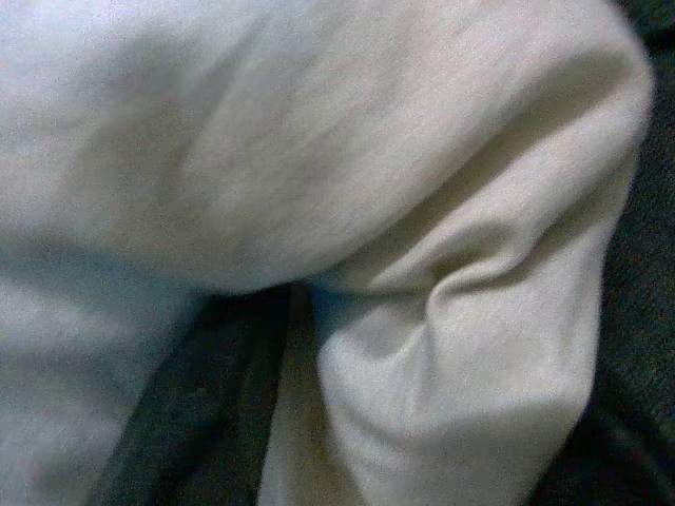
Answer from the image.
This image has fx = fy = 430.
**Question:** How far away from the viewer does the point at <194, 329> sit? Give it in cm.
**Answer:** 6.6

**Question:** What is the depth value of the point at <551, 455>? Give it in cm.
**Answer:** 5.6

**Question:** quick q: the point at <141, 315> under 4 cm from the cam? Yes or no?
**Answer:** no

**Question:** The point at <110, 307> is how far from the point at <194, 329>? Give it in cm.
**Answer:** 1.3

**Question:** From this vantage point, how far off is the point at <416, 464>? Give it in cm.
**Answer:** 6.0

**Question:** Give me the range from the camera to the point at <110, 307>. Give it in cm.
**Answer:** 6.5

